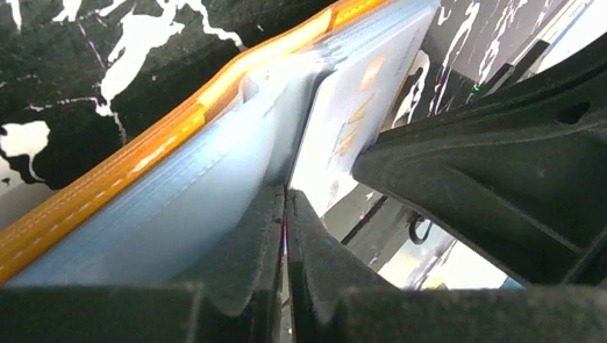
[request] What is the distance between the camera and the open card holder at pixel (157, 149)?
[reply] Roughly 9.4 cm
[request] please estimate depth for the spot at pixel (351, 235)
[reply] Roughly 30.3 cm
[request] Say how far the spot at pixel (66, 51) is from the spot at pixel (535, 91).
[reply] Roughly 13.5 cm
[request] distance the spot at pixel (487, 130) and the open card holder at pixel (157, 149)
[reply] Roughly 10.6 cm
[request] Which has the larger distance to the camera, the spot at pixel (245, 90) or the spot at pixel (535, 91)?
[reply] The spot at pixel (535, 91)
[request] distance camera the spot at pixel (66, 51)
[reply] Roughly 7.5 cm
[request] Depth of the spot at pixel (487, 130) from the viewer?
[reply] Roughly 15.7 cm
[request] How far does the camera sit from the spot at pixel (214, 266)?
[reply] Roughly 8.7 cm
